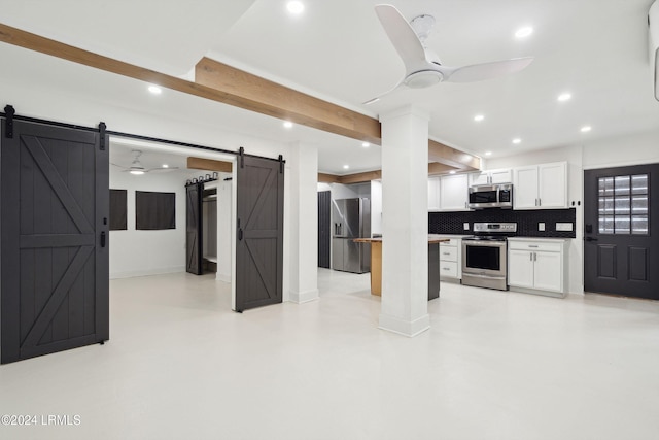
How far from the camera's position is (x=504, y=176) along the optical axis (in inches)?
232

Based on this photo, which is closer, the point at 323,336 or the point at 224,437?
the point at 224,437

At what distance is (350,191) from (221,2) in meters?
7.22

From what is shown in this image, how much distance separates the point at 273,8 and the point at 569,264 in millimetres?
6050

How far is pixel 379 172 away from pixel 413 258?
4359 mm

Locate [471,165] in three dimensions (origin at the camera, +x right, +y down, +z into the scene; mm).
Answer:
(2643, -1019, 5871)

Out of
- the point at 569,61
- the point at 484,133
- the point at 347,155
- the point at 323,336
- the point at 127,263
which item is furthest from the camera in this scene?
the point at 127,263

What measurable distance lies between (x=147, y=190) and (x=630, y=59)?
818 centimetres

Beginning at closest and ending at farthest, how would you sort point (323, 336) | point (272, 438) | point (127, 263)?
point (272, 438) → point (323, 336) → point (127, 263)

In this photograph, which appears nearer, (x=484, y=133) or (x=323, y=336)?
(x=323, y=336)

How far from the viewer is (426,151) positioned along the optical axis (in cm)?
362

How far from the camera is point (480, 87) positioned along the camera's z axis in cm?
304

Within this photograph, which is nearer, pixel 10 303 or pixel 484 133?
pixel 10 303

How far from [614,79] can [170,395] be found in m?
4.57

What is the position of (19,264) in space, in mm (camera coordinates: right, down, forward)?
(-2712, 387, 2748)

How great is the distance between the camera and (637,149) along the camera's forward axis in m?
4.88

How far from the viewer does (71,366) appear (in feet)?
8.75

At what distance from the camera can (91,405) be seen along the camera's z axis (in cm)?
211

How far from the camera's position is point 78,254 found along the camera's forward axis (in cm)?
302

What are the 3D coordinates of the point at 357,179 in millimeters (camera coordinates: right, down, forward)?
(714, -1013, 7934)

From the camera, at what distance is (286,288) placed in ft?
15.9

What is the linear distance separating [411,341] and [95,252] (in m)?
3.28

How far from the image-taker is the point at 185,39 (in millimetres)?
1951
